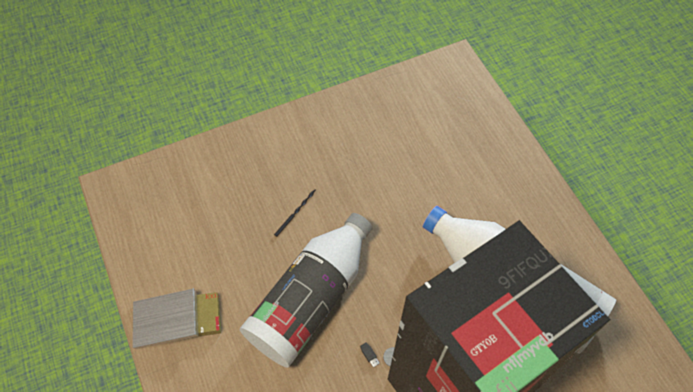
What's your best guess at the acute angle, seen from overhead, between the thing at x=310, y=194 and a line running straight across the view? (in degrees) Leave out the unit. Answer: 54
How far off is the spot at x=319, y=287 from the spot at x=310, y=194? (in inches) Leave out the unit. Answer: 6
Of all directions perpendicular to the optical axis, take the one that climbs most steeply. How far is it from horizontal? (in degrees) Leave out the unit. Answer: 29
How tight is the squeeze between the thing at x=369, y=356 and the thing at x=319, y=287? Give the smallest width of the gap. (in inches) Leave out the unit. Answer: 2
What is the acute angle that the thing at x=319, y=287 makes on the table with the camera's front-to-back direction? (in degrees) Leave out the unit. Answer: 35
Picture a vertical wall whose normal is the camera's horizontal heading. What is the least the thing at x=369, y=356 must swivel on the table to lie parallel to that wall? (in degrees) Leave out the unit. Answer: 58
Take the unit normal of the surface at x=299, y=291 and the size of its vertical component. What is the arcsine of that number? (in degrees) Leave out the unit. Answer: 87
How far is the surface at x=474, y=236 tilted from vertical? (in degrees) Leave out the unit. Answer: 61
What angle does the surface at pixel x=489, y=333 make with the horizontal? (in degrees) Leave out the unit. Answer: 0
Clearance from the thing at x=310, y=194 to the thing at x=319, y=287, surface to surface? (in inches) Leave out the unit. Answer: 2
